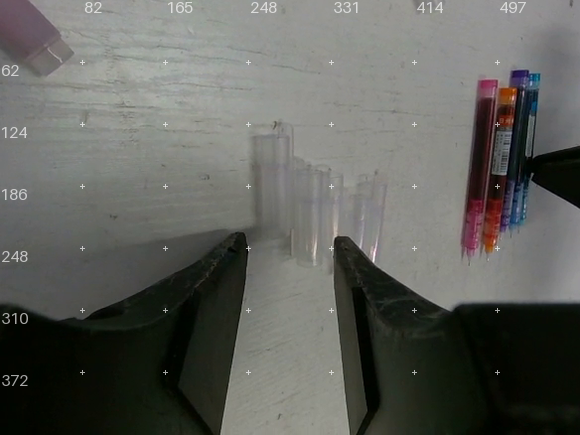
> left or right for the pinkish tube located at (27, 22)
left
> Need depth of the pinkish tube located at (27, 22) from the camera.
~9.5 cm
